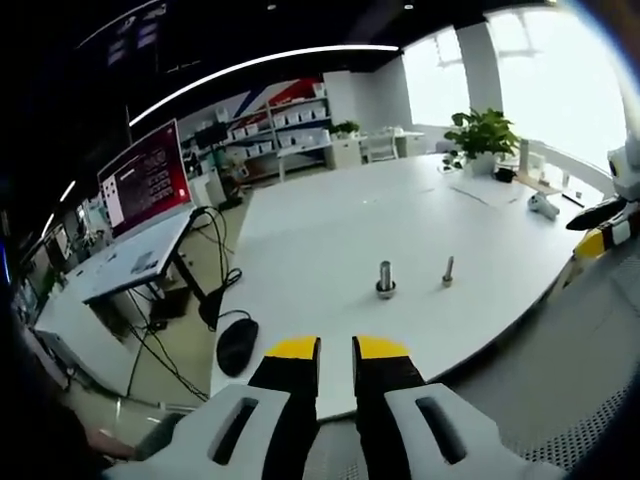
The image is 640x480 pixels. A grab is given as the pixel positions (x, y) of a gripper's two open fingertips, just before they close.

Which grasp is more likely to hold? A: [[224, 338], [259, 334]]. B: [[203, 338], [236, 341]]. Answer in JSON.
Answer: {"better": "A", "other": "finger_hits_object"}

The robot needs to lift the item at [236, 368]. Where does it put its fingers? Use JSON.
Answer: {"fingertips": [[213, 355], [255, 366]]}

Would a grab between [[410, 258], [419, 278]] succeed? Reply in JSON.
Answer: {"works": false, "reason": "misses"}

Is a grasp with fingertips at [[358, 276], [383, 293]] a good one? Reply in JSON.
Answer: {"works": false, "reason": "misses"}

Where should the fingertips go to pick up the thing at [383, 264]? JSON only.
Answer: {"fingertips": [[371, 272], [398, 287]]}

